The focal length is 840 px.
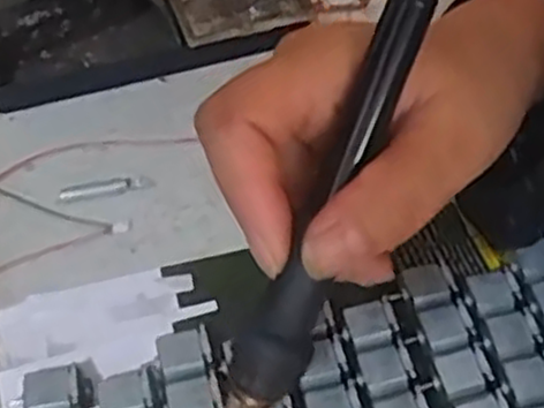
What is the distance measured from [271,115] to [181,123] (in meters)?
0.197

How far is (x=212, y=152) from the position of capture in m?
0.227

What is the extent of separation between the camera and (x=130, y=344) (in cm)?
33.0

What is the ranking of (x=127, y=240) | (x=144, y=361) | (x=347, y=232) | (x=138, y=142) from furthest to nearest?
(x=138, y=142), (x=127, y=240), (x=144, y=361), (x=347, y=232)

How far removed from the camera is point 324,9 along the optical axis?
458 millimetres

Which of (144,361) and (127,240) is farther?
(127,240)

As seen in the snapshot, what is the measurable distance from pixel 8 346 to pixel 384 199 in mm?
184

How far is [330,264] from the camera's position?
220 millimetres

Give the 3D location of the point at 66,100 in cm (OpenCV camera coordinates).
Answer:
(-10.0, -5.0, 41.8)

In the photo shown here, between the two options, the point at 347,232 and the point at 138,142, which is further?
the point at 138,142

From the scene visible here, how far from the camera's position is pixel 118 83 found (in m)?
0.424

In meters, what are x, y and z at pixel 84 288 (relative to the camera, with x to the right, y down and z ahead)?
(-0.077, 0.035, 0.349)

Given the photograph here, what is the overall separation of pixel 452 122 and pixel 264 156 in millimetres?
54

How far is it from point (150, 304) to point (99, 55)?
0.151 metres

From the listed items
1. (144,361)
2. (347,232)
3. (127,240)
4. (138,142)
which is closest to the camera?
(347,232)

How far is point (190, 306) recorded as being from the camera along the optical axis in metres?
0.342

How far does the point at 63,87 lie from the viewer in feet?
1.365

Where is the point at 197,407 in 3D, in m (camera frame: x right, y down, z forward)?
(-0.026, 0.072, 0.298)

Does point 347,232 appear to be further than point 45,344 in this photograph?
No

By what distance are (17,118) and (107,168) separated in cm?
5.8

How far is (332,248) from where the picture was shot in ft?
0.715

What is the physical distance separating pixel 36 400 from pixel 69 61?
192mm

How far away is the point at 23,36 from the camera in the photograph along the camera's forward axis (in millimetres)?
441
